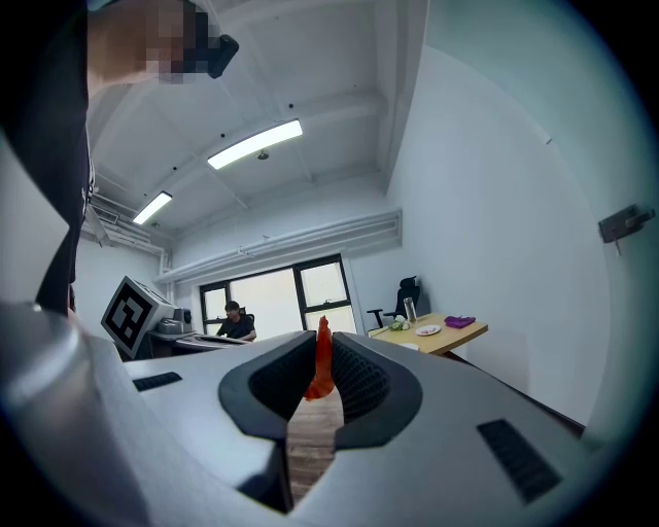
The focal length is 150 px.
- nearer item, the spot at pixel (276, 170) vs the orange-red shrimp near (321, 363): orange-red shrimp near (321, 363)
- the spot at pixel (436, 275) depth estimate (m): 1.59
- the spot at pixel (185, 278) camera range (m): 3.09
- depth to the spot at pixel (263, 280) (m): 3.11
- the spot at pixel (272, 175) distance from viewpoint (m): 2.60
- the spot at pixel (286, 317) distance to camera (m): 2.88
